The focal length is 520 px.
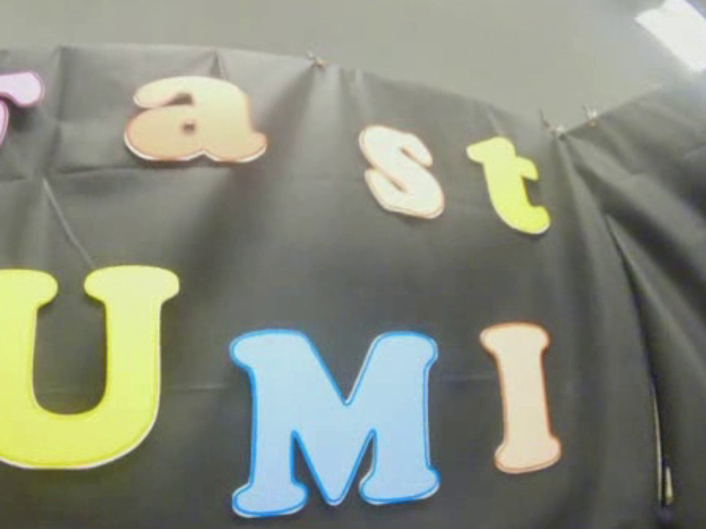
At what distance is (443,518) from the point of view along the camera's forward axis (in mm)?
791

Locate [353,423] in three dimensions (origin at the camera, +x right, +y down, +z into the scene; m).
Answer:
(0.008, 0.284, 0.776)

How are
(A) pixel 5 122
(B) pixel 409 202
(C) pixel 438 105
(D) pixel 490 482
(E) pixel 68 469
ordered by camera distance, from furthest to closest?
(C) pixel 438 105 > (B) pixel 409 202 > (D) pixel 490 482 > (A) pixel 5 122 > (E) pixel 68 469

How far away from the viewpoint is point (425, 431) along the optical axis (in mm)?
827

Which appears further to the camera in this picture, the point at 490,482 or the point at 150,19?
the point at 150,19

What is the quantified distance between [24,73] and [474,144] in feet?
3.134

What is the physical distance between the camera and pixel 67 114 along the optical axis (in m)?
0.780

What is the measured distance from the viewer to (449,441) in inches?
33.18

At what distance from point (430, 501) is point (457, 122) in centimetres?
91.9

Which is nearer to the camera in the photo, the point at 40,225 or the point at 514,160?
the point at 40,225

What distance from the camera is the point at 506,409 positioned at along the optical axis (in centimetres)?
91.7

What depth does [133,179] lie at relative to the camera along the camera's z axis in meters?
0.774

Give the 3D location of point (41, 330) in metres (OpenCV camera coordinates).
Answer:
(-0.438, 0.093, 0.613)

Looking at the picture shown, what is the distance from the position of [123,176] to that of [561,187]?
3.377 feet

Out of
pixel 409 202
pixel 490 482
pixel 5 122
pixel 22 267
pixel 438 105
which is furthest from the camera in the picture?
pixel 438 105

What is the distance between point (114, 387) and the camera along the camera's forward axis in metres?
0.617

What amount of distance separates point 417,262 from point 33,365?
0.686 m

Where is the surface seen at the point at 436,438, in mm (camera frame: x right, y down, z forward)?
(161, 325, 833)

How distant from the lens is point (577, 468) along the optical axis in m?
0.956

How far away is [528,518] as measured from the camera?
86.6cm

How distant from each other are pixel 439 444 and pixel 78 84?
99.3cm

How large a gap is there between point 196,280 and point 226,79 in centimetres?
49.9

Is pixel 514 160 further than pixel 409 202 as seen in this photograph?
Yes
